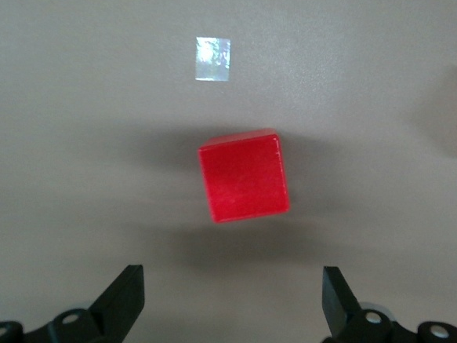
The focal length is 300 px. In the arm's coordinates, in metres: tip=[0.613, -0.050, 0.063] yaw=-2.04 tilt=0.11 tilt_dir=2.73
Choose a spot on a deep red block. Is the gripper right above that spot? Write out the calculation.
Deep red block: pixel (243, 176)
Spot straight below the gripper: (239, 217)
Error right in the image ≈ 0.006 m
Error up in the image ≈ 0.047 m
Image right, in the arm's axes = (cos(yaw), sin(yaw)) = (cos(-2.04), sin(-2.04)) = (-0.452, -0.892)
Image up, in the arm's axes = (-sin(yaw), cos(yaw)) = (0.892, -0.452)
Move = error right * image right + error up * image up = 0.006 * (-0.452, -0.892) + 0.047 * (0.892, -0.452) = (0.039, -0.027) m
Goal = tip + move = (0.613, -0.050) + (0.039, -0.027) = (0.652, -0.077) m
Length of the move = sqrt(0.039^2 + (-0.027)^2) = 0.047 m
Lined up (within 0.02 m)? 0.047 >= 0.02, so no
